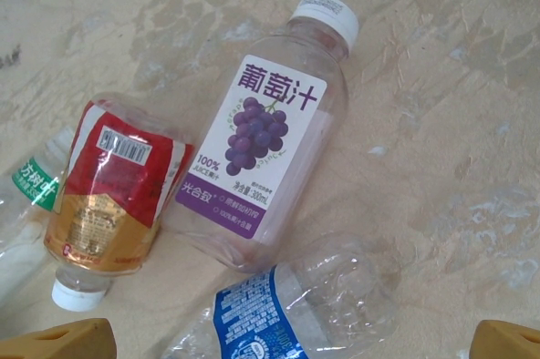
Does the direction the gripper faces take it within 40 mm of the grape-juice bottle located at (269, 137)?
yes
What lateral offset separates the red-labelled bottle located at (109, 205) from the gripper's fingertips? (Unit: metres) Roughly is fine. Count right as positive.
-0.10
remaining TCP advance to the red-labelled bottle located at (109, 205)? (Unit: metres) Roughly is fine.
0.10
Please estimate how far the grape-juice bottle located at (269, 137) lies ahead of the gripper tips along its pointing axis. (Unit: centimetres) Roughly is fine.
12
